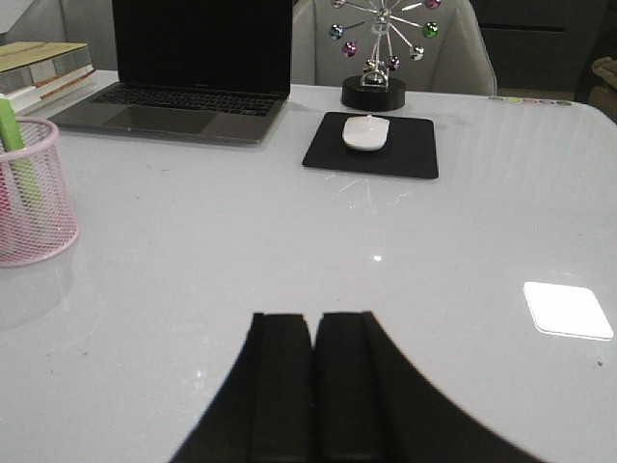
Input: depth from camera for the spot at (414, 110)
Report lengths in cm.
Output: 76.8
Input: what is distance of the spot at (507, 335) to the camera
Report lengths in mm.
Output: 344
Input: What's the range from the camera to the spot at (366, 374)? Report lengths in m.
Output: 0.089
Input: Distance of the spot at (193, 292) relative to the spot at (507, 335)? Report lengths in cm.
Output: 23.7
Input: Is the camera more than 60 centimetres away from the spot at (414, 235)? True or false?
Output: False
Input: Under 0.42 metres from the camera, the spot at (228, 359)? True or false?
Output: True
